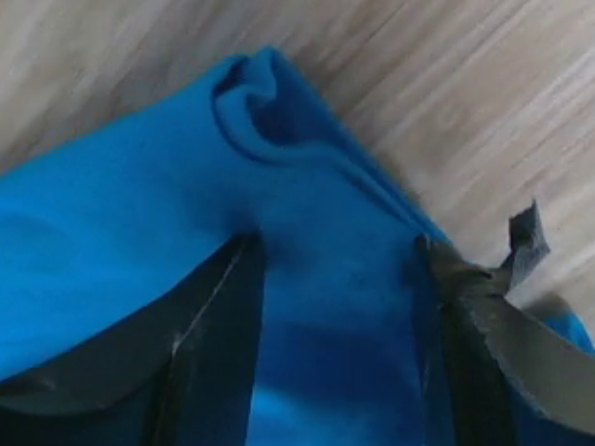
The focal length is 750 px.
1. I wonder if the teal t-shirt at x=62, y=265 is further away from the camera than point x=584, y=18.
Yes.
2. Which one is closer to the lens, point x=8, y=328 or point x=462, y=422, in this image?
Point x=462, y=422.
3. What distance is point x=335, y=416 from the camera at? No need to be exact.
About 0.17 meters.
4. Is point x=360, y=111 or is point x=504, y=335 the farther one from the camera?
Point x=360, y=111.
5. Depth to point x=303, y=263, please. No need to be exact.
About 0.15 meters.
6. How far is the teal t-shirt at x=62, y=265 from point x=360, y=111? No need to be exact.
About 0.07 meters.
